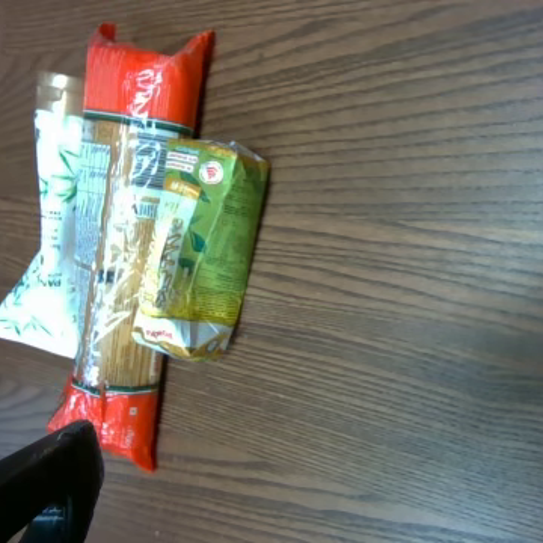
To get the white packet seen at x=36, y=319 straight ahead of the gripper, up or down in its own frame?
Move down.

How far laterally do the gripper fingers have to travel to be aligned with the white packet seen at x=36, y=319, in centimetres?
It's 23.5 centimetres left.

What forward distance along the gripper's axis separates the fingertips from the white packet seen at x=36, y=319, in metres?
Around 0.251 metres forward.

